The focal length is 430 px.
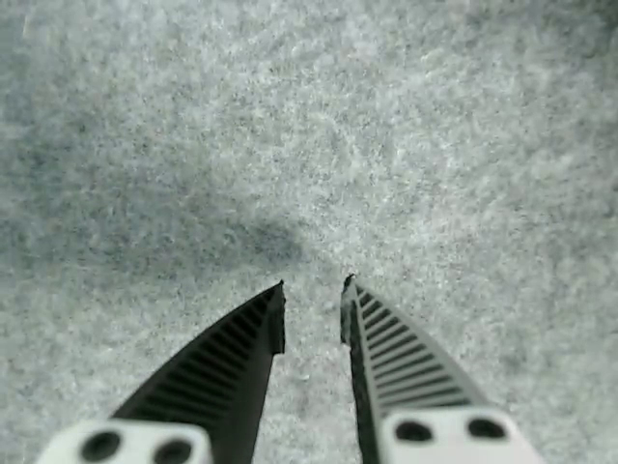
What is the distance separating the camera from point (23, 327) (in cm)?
15.9

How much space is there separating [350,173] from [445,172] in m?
0.030

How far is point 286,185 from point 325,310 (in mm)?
45

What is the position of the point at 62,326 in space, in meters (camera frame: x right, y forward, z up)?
(-0.088, 0.157, -0.034)

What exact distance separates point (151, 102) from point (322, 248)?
0.071 m

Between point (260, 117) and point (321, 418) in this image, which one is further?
point (321, 418)

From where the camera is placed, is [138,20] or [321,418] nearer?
[138,20]

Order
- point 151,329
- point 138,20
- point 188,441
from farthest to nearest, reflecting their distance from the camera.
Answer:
point 151,329
point 138,20
point 188,441

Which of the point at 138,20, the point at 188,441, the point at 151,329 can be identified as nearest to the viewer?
the point at 188,441

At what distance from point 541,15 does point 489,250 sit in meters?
0.070

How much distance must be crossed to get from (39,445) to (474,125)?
0.197 metres

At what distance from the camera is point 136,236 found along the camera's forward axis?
0.147m

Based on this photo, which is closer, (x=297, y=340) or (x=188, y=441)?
(x=188, y=441)

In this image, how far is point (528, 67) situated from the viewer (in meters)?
0.127

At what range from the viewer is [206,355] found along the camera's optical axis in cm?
9.7

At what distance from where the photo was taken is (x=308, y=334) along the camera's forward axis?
0.495 ft

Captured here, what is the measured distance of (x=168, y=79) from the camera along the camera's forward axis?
13.5 centimetres

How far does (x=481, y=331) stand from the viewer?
5.75 inches

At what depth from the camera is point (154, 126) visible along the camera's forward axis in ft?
0.455

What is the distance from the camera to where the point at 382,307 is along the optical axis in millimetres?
111

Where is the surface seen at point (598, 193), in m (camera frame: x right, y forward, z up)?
(0.089, 0.134, 0.012)

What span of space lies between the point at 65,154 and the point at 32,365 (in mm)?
81

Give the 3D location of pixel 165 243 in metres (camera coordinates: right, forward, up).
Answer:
(-0.048, 0.147, -0.004)
